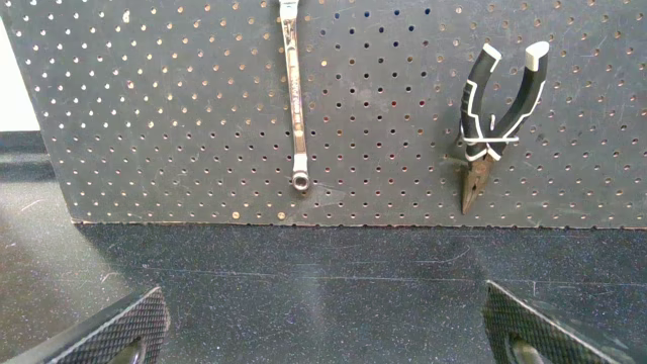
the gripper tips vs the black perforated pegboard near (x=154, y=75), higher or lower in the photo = lower
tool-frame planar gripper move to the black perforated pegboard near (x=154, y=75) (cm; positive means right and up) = -17.7, 2.5
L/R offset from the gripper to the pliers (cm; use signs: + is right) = 14.7
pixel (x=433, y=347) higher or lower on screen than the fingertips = lower
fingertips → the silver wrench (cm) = 24.9
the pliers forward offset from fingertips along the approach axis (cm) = 23.7
